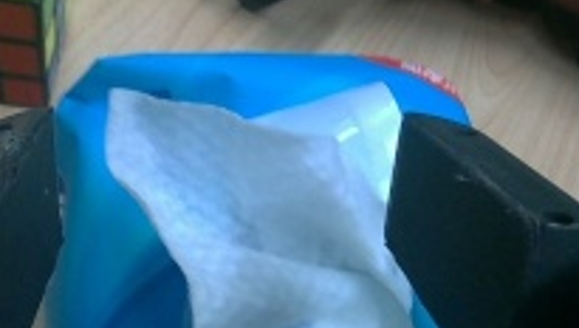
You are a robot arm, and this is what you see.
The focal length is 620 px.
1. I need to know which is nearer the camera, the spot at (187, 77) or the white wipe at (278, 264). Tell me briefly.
That's the white wipe at (278, 264).
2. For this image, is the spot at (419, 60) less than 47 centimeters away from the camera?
Yes
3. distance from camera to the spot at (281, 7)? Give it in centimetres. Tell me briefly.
Roughly 28.6 centimeters.
